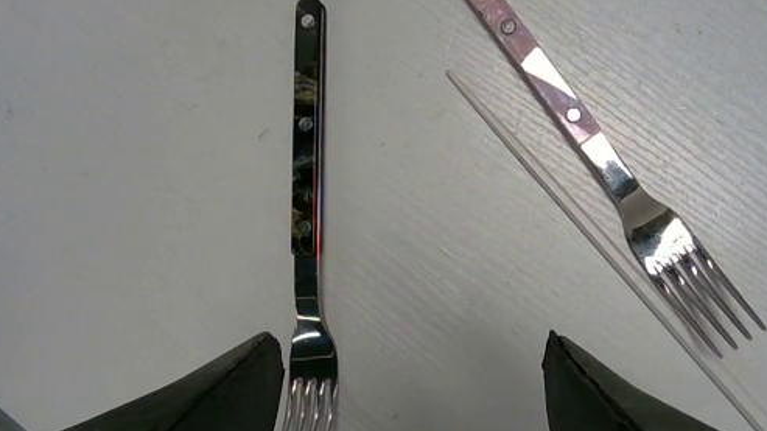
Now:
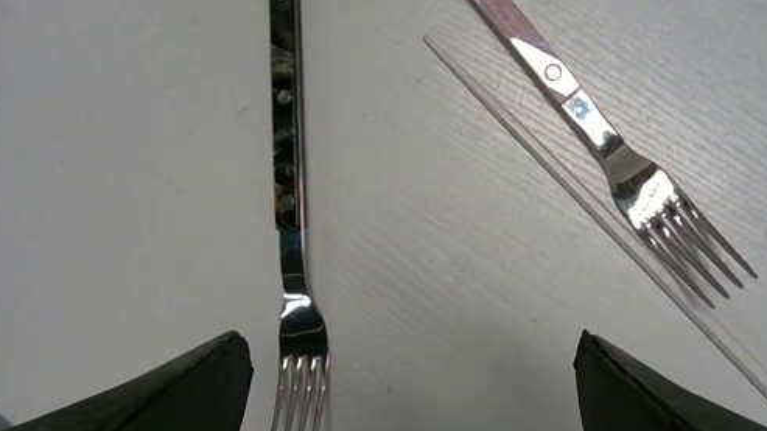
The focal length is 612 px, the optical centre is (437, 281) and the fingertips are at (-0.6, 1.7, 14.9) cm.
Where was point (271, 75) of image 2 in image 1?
[294, 102]
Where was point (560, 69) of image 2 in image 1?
[581, 111]
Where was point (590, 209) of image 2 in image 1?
[603, 249]
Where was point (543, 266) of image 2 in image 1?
[554, 304]
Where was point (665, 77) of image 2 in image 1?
[684, 123]
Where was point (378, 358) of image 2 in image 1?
[387, 385]
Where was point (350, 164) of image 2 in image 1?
[368, 192]
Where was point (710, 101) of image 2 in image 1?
[727, 150]
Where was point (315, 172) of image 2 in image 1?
[331, 198]
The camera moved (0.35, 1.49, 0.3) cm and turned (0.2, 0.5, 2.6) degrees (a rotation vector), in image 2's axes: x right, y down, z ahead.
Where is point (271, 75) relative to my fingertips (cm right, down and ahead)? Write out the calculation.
In image 1: (294, 102)
Lens distortion: small
Without the rotation = (294, 102) rotated by (-0.2, -0.5, -2.6) degrees = (281, 111)
Disparity in y = 111 − 75 = 36 px
Pixels from centre = 111 − 281 = -170 px
Depth = (focal length × move down − pixels from centre × move ahead) ÷ disparity = (612 × 1.49 − (-170) × 0.3) ÷ 36 = (911.88 − (-51)) ÷ 36 = 962.88 ÷ 36 = 26.7 cm
Right of the camera = (x − centre x) × depth ÷ focal length = (271 − 437) × 26.7 ÷ 612 = -7.2 cm
Down from the camera = (y − centre y) × depth ÷ focal length = (75 − 281) × 26.7 ÷ 612 = -9.0 cm
Offset = (right, down, depth) − fingertips = (-7.2, -9.0, 26.7) − (-0.6, 1.7, 14.9) = (-6.6, -10.7, 11.8) cm
Is that point where the fingertips would close? no
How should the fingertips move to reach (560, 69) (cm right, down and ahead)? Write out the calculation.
In image 1: (581, 111)
Lens distortion: small
Without the rotation = (581, 111) rotated by (-0.2, -0.5, -2.6) degrees = (567, 107)
Disparity in y = 107 − 69 = 38 px
Pixels from centre = 107 − 281 = -174 px
Depth = (focal length × move down − pixels from centre × move ahead) ÷ disparity = (612 × 1.49 − (-174) × 0.3) ÷ 38 = (911.88 − (-52.2)) ÷ 38 = 964.08 ÷ 38 = 25.4 cm
Right of the camera = (x − centre x) × depth ÷ focal length = (560 − 437) × 25.4 ÷ 612 = 5.1 cm
Down from the camera = (y − centre y) × depth ÷ focal length = (69 − 281) × 25.4 ÷ 612 = -8.8 cm
Offset = (right, down, depth) − fingertips = (5.1, -8.8, 25.4) − (-0.6, 1.7, 14.9) = (5.7, -10.5, 10.5) cm
Is that point where the fingertips would close? no
